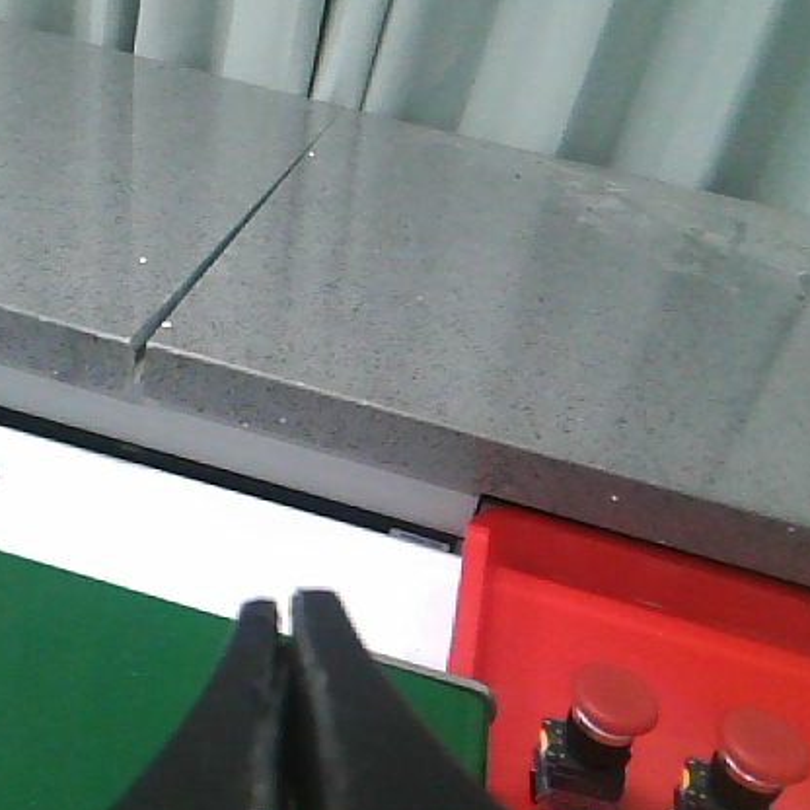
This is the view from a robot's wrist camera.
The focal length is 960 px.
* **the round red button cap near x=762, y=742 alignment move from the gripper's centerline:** 19.8 cm to the right and 20.5 cm down.
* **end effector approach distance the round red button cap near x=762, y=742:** 23.6 cm.
